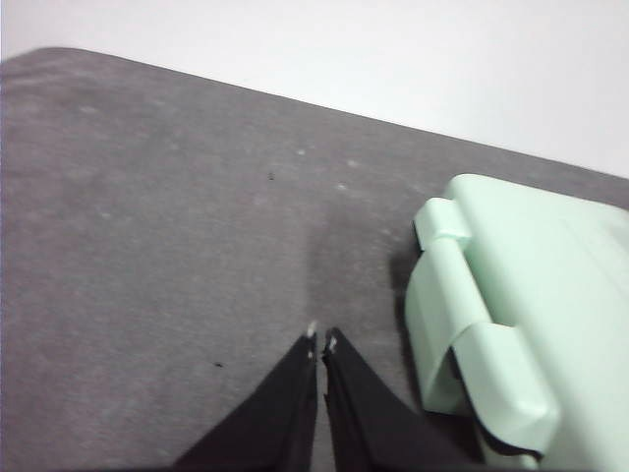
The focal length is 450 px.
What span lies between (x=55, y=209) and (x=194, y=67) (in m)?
0.403

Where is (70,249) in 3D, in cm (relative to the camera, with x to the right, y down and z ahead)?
(-16.8, 0.9, 29.9)

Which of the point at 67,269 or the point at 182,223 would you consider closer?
the point at 67,269

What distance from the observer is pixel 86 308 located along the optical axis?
0.263m

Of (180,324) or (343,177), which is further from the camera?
(343,177)

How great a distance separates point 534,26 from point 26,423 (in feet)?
2.365

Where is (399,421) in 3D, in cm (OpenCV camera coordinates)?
(1.3, 3.2, 7.7)

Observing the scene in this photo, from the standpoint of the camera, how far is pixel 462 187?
1.056 ft

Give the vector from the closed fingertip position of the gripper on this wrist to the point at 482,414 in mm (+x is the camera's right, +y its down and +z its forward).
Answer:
(66, 45, 64)

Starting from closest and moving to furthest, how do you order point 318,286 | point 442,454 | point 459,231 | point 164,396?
point 442,454 → point 164,396 → point 459,231 → point 318,286

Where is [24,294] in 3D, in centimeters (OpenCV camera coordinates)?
(-17.3, 3.4, 26.0)

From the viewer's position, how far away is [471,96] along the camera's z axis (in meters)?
0.690

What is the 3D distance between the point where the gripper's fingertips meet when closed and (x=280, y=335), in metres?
0.164

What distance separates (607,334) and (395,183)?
1.083 ft

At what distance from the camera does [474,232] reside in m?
0.278

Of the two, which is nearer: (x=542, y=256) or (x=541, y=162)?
(x=542, y=256)

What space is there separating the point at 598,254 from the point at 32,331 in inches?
12.98

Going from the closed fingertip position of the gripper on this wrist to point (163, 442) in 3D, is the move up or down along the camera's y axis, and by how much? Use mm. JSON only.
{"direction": "down", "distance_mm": 67}

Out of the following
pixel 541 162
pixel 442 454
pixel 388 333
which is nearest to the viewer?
pixel 442 454

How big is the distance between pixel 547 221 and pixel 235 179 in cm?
27.3

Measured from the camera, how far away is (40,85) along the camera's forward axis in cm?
51.0

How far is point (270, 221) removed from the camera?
385 mm

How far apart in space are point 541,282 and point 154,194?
29.9 centimetres

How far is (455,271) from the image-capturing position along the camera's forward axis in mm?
252

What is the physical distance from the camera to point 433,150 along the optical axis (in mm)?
641

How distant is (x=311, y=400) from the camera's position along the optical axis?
0.103 meters

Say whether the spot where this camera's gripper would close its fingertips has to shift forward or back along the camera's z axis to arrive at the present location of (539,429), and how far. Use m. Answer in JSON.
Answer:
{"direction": "forward", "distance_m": 0.052}
